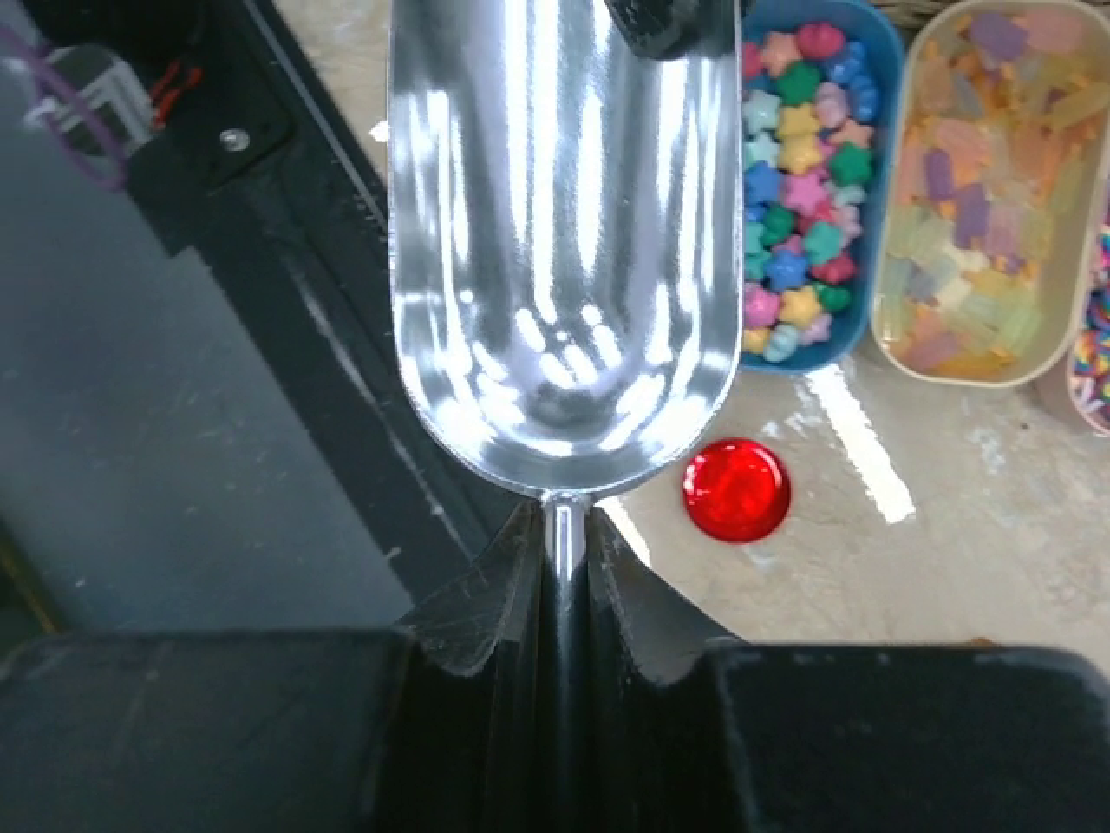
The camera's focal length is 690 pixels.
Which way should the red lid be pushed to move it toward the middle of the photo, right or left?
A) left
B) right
A) left

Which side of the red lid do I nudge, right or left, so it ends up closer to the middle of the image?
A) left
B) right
B) right

